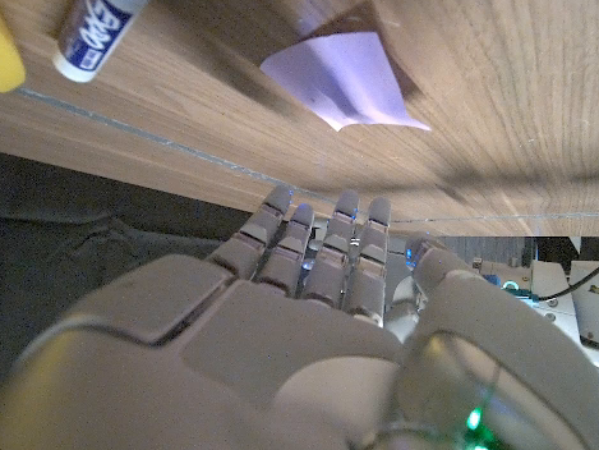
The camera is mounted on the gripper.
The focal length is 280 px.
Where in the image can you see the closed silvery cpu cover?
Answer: This photo doesn't show any closed silvery cpu cover.
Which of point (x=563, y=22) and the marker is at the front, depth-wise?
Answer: Point (x=563, y=22), by the look of it.
